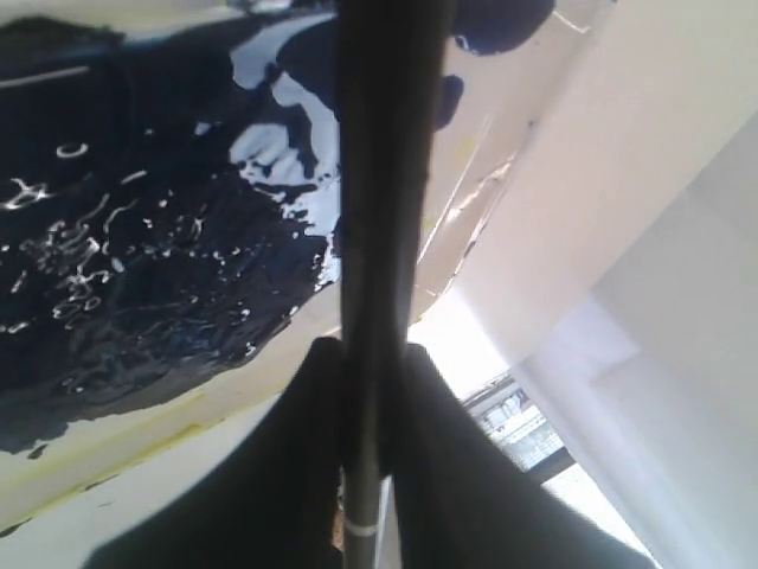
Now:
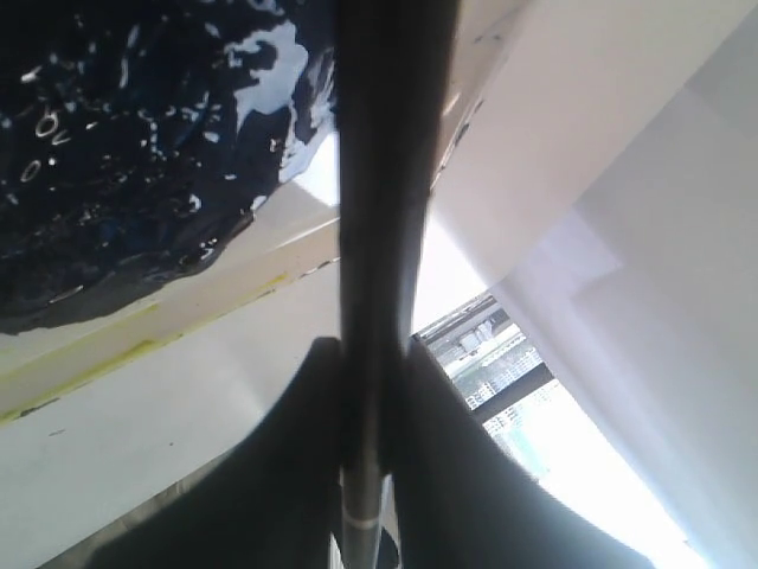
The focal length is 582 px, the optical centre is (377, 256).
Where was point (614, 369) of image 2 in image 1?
[633, 454]
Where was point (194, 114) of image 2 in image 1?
[254, 251]
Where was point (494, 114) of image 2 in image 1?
[502, 226]
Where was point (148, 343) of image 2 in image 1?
[196, 426]
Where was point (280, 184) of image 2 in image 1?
[314, 293]
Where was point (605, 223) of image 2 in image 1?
[620, 309]
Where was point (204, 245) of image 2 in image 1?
[249, 345]
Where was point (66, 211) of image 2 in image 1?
[150, 326]
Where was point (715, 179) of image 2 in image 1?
[722, 272]
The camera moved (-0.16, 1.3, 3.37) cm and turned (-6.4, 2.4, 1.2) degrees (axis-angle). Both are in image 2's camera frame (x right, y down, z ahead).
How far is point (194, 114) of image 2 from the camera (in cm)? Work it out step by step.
In image 1: (254, 251)
Lens distortion: small
Corrected for the turn = (254, 251) rotated by (6.4, -2.4, -1.2) degrees = (227, 188)
Disparity in y = 188 − 114 = 74 px
Pixels from centre = 188 − 256 = -68 px
Depth = (focal length × move down − pixels from centre × move ahead) ÷ disparity = (582 × 1.3 − (-68) × 3.37) ÷ 74 = (756.6 − (-229.16)) ÷ 74 = 985.76 ÷ 74 = 13.3 cm
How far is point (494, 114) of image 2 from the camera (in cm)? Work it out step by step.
In image 1: (502, 226)
Lens distortion: small
Corrected for the turn = (502, 226) rotated by (6.4, -2.4, -1.2) degrees = (477, 158)
Disparity in y = 158 − 114 = 44 px
Pixels from centre = 158 − 256 = -98 px
Depth = (focal length × move down − pixels from centre × move ahead) ÷ disparity = (582 × 1.3 − (-98) × 3.37) ÷ 44 = (756.6 − (-330.26)) ÷ 44 = 1086.86 ÷ 44 = 24.7 cm
